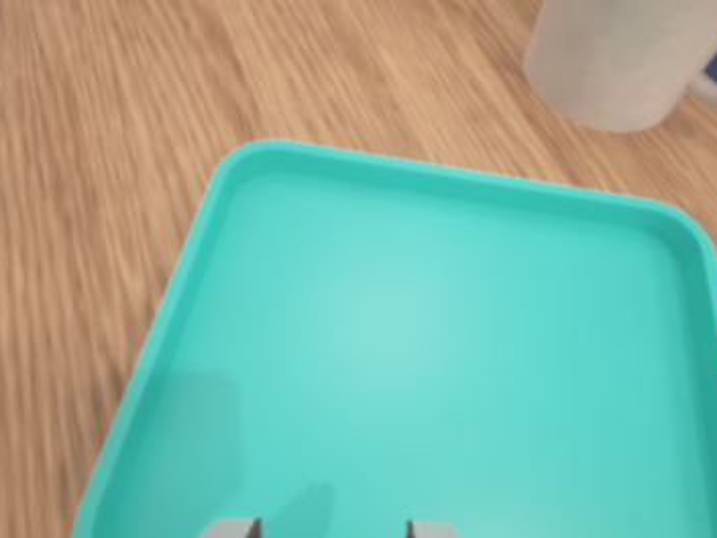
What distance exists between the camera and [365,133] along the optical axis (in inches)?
9.99

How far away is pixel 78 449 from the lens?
175 millimetres

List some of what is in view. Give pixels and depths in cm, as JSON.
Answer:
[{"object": "tray", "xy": [455, 406], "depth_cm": 18.1}, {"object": "mug", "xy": [673, 5], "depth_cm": 19.9}]

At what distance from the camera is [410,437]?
17.5 centimetres

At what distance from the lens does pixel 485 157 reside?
0.812 ft

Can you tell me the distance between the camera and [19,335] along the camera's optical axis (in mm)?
196

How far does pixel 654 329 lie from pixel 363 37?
8.90 inches

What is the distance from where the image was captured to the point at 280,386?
184 millimetres

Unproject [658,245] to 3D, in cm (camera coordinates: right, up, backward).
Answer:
(14.4, 1.1, -21.9)

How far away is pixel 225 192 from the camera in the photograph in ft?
0.710

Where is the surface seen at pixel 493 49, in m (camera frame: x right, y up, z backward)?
(0.083, 0.132, -0.289)

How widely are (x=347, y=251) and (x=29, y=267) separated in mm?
136

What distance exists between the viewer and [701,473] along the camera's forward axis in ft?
0.556
